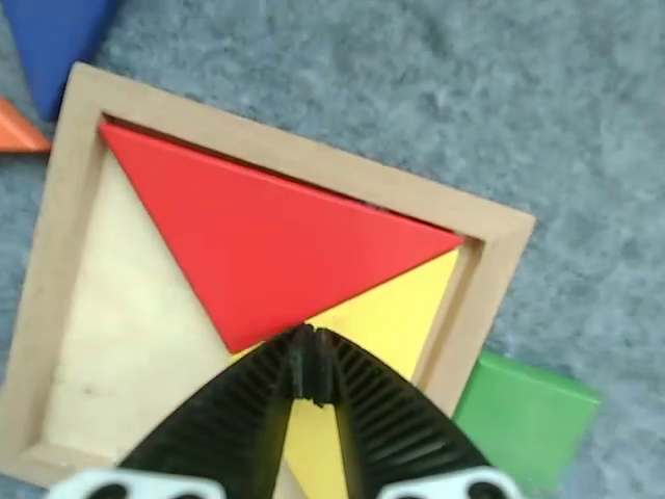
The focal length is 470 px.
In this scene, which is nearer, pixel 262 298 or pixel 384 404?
pixel 384 404

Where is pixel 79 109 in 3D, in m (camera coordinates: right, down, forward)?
(-0.065, -0.034, 0.115)

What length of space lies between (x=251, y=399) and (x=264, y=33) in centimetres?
8.8

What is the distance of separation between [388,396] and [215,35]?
97 millimetres

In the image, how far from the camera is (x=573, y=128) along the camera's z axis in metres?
0.120

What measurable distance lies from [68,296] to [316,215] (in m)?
0.073

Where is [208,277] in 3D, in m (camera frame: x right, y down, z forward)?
(-0.035, 0.007, 0.120)

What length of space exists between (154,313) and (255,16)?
0.274ft

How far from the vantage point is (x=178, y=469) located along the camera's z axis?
0.077m

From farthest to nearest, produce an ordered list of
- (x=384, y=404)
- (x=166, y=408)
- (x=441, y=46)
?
(x=166, y=408)
(x=441, y=46)
(x=384, y=404)

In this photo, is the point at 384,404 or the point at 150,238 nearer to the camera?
the point at 384,404

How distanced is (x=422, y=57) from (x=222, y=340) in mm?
89

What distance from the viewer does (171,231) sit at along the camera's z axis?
0.119m

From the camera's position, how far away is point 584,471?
13.6 centimetres

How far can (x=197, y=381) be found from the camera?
5.33 inches

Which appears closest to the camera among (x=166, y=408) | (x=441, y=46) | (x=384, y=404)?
(x=384, y=404)

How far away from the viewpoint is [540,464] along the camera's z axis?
128 millimetres

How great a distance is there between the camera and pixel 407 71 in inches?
4.68

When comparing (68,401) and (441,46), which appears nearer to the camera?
(441,46)

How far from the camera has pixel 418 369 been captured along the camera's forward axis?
0.418 feet

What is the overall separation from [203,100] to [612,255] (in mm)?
115

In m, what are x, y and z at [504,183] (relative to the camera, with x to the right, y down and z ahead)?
(0.042, -0.017, 0.123)

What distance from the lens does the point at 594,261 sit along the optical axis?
126mm
